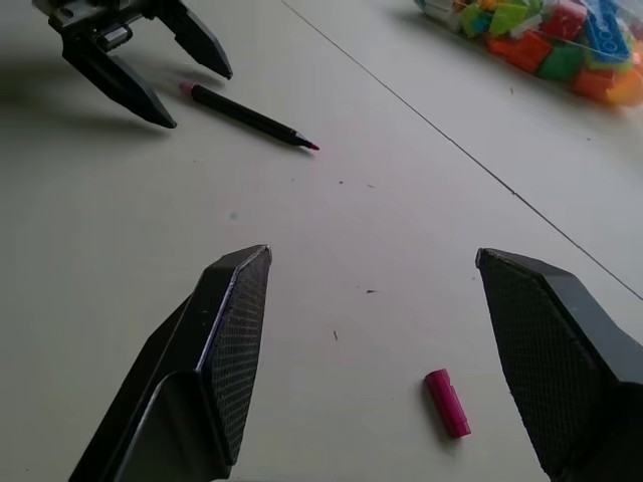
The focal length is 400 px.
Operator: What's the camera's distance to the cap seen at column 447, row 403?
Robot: 0.188 m
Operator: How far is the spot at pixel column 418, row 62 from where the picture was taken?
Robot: 0.416 m
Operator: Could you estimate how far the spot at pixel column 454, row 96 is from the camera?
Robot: 0.387 m
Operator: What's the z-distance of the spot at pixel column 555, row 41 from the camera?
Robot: 0.401 m
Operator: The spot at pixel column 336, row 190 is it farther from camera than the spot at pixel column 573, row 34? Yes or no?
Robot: No
